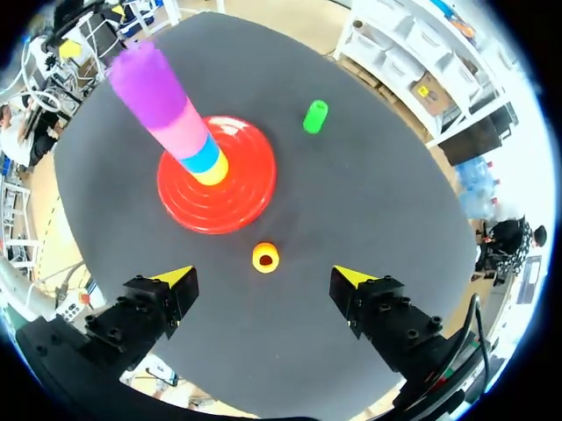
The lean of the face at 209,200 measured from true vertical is 87 degrees.
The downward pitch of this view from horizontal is 82 degrees.
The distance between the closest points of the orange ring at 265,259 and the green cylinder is 6.8 in.
